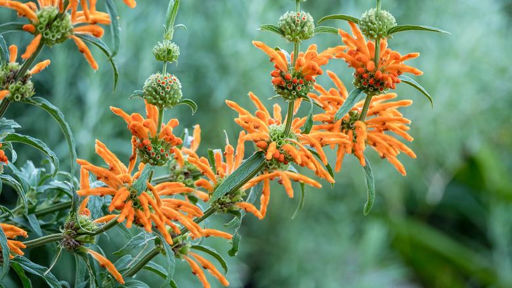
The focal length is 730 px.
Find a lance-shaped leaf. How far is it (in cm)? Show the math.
Position in the image: (60, 123)
Endpoints: (37, 96), (75, 168)
Size in pixels = √((75 − 37)² + (168 − 96)²) = 81 px
True size ≈ 5.9 cm
Distance = focal length × true size / size in pixels = 730 × 5.9 / 81 = 53.2 cm
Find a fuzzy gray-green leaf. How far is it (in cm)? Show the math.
Position in the image: (417, 87)
Endpoints: (400, 75), (433, 102)
Size in pixels = √((433 − 400)² + (102 − 75)²) = 43 px
True size ≈ 3.5 cm
Distance = focal length × true size / size in pixels = 730 × 3.5 / 43 = 59.4 cm
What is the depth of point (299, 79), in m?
0.587
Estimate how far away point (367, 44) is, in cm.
61.1
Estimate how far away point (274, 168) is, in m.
0.624
